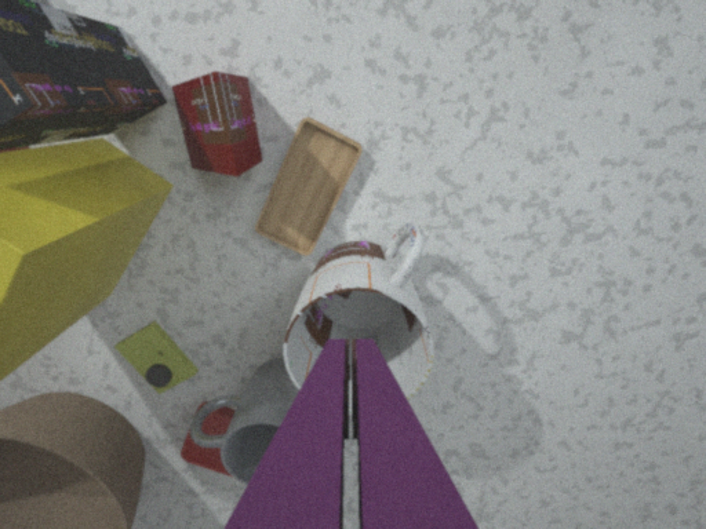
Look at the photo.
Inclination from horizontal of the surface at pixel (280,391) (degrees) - 89°
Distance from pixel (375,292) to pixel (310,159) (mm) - 135 mm
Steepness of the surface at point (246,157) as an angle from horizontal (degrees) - 90°
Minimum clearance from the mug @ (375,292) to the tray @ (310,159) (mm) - 10 mm
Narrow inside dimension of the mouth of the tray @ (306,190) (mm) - 47 mm
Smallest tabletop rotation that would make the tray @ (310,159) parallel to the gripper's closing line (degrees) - 63°
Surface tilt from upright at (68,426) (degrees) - 14°
